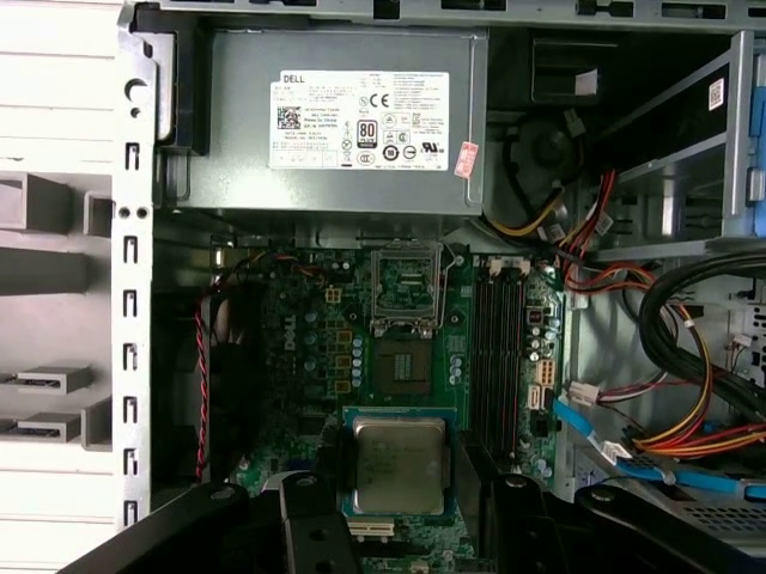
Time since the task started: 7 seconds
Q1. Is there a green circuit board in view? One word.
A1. Yes

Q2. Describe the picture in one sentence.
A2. A black gripper holds a processor above a green motherboard inside an open computer case, with a grey power supply at the top and cables on the right.

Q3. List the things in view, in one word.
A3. Electronics

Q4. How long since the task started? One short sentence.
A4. The task started 7 seconds ago.

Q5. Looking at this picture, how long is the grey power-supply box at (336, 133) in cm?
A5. 11.8

